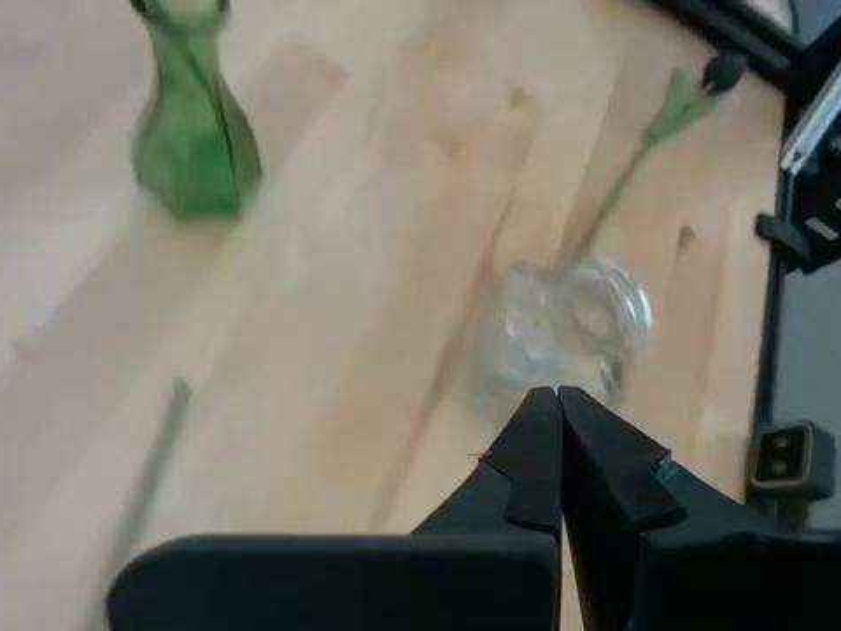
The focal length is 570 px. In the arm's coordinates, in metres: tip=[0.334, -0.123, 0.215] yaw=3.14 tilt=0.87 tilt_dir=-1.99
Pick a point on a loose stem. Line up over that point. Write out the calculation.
Loose stem: pixel (155, 474)
Going straight down, the gripper lands at: (337, 518)
Gap right in the picture ≈ -0.087 m
Gap up in the picture ≈ 0.017 m
Picture right, in the arm's axes = (cos(yaw), sin(yaw)) = (cos(3.14), sin(3.14)) = (-1.000, 0.002)
Picture up, in the arm's axes = (-sin(yaw), cos(yaw)) = (-0.002, -1.000)
Move = gap right × picture right + gap up × picture up = -0.087 × (-1.000, 0.002) + 0.017 × (-0.002, -1.000) = (0.087, -0.017) m
Goal = tip + move = (0.334, -0.123) + (0.087, -0.017) = (0.421, -0.140) m
Distance to move = √(0.087² + (-0.017)²) = 0.089 m
Lined up before the move (within 0.02 m)? 0.089 ≥ 0.02, so no
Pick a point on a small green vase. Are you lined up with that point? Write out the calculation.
Small green vase: pixel (193, 130)
Going straight down, the gripper lands at: (337, 518)
Gap right in the picture ≈ -0.098 m
Gap up in the picture ≈ 0.169 m
Picture right, in the arm's axes = (cos(yaw), sin(yaw)) = (cos(3.14), sin(3.14)) = (-1.000, 0.002)
Picture up, in the arm's axes = (-sin(yaw), cos(yaw)) = (-0.002, -1.000)
Move = gap right × picture right + gap up × picture up = -0.098 × (-1.000, 0.002) + 0.169 × (-0.002, -1.000) = (0.098, -0.169) m
Goal = tip + move = (0.334, -0.123) + (0.098, -0.169) = (0.432, -0.292) m
Distance to move = √(0.098² + (-0.169)²) = 0.195 m
Lined up (within 0.02 m)? 0.195 ≥ 0.02, so no
